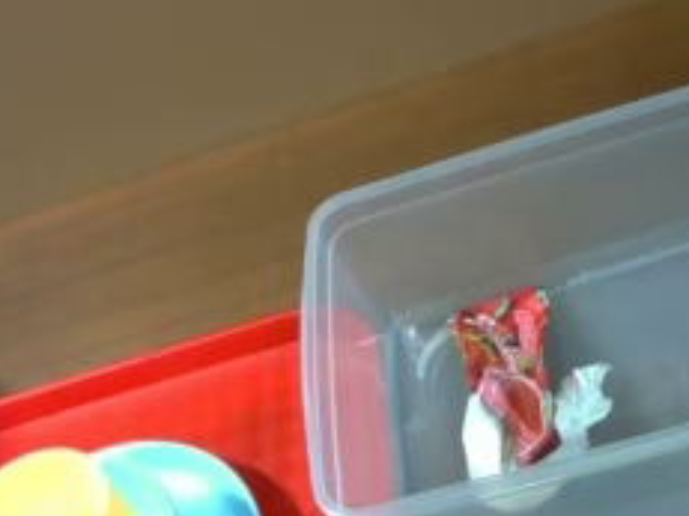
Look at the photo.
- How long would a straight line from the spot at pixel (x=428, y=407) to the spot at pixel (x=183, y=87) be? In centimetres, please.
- The distance is about 31.6 cm.
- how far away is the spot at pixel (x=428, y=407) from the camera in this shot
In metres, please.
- Its depth is about 0.503 m.
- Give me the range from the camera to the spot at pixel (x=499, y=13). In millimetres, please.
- Roughly 669 mm from the viewpoint.
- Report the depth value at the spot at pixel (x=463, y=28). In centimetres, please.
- Depth: 67.7 cm.
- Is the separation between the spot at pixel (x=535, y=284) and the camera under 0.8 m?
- Yes
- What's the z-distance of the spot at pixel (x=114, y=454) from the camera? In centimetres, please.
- Somewhere near 54.3 cm.
